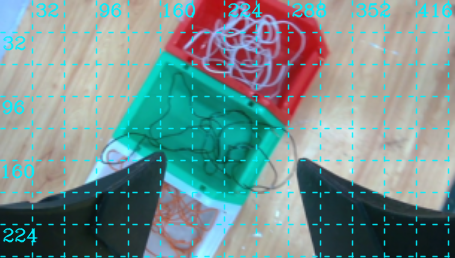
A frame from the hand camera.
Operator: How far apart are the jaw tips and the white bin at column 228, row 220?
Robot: roughly 18.5 centimetres
